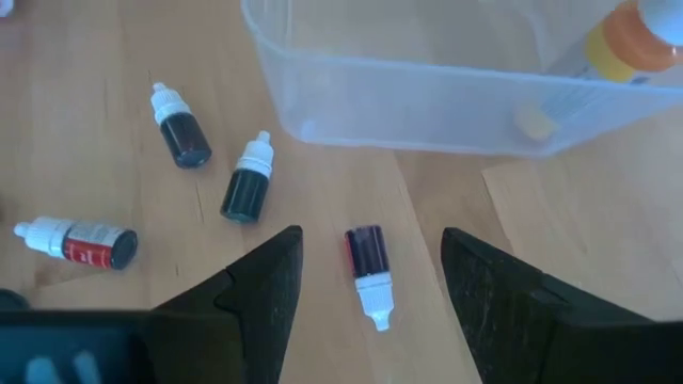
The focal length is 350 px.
1. In the photo, does the small dark bottle at pixel 181,131 appear to the left of the hand?
A. Yes B. No
A
2. Up or down, in the image from the gripper's camera, to point the fingers at the small dark bottle at pixel 181,131?
A. down B. up
B
3. how far forward must the claw go to be level with the small dark bottle at pixel 181,131
A. 12.0 cm B. 7.7 cm
B
